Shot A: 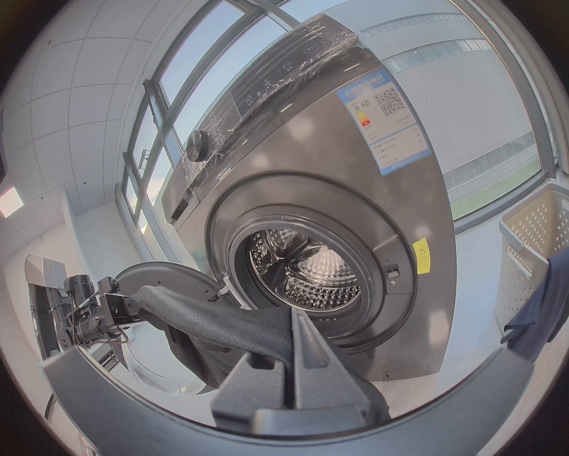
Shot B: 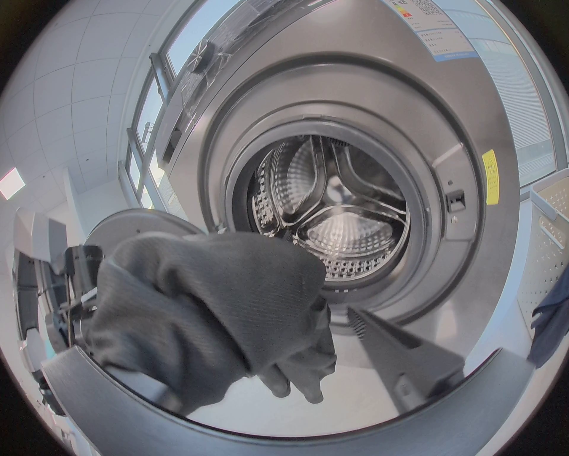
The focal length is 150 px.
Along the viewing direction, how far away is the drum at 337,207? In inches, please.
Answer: 18.7 inches
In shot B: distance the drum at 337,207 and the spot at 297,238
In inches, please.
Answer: 8.5 inches
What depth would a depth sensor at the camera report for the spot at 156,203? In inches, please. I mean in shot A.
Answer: 80.7 inches
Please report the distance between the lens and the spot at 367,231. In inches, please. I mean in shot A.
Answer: 7.7 inches
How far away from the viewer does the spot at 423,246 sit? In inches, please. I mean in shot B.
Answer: 5.7 inches
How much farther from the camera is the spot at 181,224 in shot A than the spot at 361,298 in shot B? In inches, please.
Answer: 5.9 inches
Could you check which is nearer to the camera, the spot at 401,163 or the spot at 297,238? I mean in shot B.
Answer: The spot at 401,163
